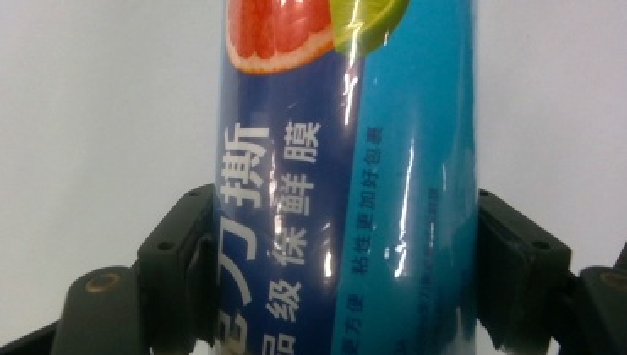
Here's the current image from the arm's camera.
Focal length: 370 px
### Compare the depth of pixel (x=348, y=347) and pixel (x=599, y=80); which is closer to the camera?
Pixel (x=348, y=347) is closer to the camera.

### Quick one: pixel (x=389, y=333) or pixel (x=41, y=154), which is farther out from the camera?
Farther: pixel (x=41, y=154)

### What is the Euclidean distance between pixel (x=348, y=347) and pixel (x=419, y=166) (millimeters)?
The distance is about 34 mm.

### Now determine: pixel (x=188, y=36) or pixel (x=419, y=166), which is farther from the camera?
Pixel (x=188, y=36) is the more distant one.

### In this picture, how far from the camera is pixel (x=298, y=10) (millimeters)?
It's 66 mm away.

